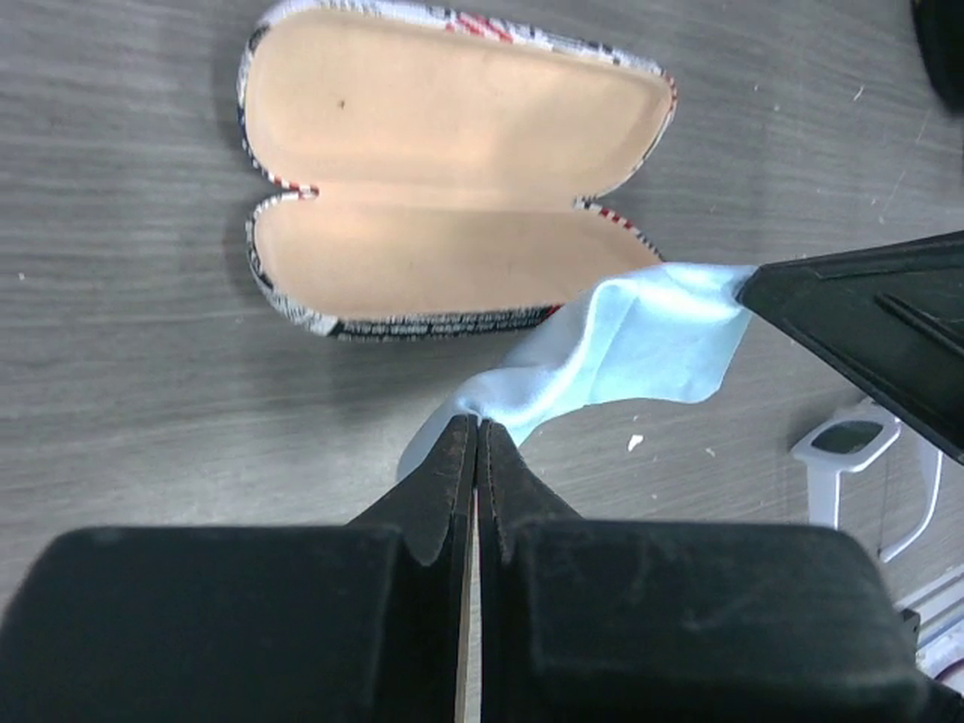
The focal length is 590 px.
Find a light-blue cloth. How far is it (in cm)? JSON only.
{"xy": [654, 332], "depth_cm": 18.6}
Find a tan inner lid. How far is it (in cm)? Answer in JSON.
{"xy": [366, 106], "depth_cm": 18.0}
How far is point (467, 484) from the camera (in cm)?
10.0
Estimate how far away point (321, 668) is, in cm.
2.9
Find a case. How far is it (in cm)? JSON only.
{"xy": [443, 143], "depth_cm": 20.3}
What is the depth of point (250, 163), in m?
0.189
